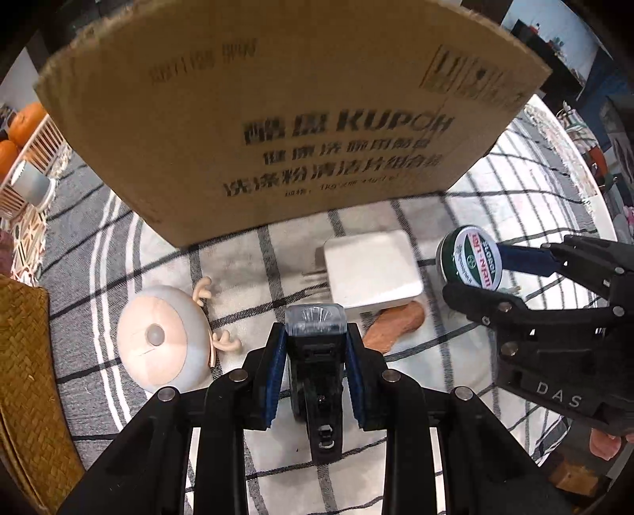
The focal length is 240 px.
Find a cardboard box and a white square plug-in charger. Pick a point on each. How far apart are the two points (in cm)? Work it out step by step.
Cardboard box: at (221, 117), depth ≈ 6.7 cm
White square plug-in charger: at (373, 269), depth ≈ 13.7 cm
Gap in the image plane ≈ 8.4 cm
Depth gap = 13.7 − 6.7 = 7.0 cm
Total distance = √(gap in the image plane² + depth gap²) = √(8.4² + 7.0²) = 10.9 cm
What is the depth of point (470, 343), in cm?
15.6
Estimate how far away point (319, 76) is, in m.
0.062
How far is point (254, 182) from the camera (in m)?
0.113
